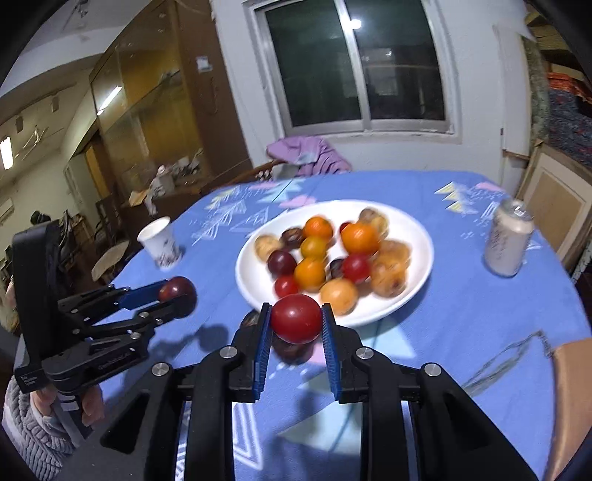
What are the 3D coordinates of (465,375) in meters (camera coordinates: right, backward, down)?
(0.155, -0.145, 0.114)

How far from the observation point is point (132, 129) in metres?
1.152

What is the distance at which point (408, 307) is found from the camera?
0.752 ft

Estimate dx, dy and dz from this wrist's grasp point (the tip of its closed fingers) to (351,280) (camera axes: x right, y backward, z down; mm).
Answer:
(55, -103, -8)

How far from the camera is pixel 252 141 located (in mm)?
1406

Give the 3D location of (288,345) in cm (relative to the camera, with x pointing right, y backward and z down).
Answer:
(-0.9, -19.9, 8.5)

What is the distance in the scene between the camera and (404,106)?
3.471 feet

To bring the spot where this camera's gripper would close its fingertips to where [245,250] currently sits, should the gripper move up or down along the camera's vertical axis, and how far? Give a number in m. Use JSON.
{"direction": "up", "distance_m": 0.039}

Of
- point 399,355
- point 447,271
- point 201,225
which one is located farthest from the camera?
point 201,225

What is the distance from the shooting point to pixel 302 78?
1.172 metres

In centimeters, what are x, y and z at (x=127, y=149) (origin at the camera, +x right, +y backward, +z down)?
(-134.3, -128.2, -81.2)

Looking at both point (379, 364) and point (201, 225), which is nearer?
point (379, 364)

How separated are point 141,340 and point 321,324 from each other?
0.117 meters

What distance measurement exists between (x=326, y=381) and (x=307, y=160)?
1054 mm

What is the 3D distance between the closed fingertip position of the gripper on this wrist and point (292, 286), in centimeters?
12.2

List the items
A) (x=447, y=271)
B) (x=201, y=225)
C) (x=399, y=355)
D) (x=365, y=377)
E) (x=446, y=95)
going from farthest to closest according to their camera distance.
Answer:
(x=446, y=95) → (x=201, y=225) → (x=447, y=271) → (x=399, y=355) → (x=365, y=377)

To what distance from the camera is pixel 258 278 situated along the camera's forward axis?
0.976 feet

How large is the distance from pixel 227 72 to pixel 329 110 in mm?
730

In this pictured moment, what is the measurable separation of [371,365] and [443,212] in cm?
39.3

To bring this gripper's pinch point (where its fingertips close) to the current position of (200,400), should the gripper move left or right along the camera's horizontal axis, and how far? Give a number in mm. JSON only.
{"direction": "left", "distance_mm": 30}

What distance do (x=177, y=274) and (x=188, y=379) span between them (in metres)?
0.359

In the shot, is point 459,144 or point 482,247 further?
point 459,144

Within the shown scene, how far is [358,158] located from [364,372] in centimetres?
139.6

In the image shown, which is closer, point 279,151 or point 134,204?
point 279,151

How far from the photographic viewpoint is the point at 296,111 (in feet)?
4.374

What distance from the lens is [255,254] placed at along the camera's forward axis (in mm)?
329

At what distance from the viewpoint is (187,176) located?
4.430 ft
